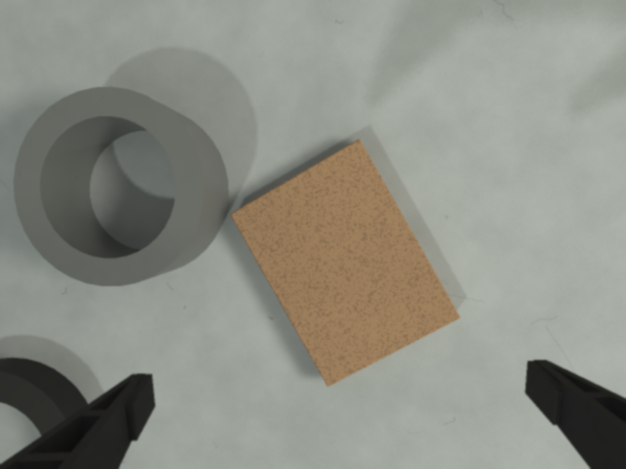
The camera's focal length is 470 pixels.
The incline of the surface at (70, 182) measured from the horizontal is 90°.
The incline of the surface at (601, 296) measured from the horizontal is 0°.
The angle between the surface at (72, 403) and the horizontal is 90°.
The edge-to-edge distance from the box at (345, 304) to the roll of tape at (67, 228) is 6 mm.
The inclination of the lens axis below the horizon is 84°.
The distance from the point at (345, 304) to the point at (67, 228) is 165 mm.
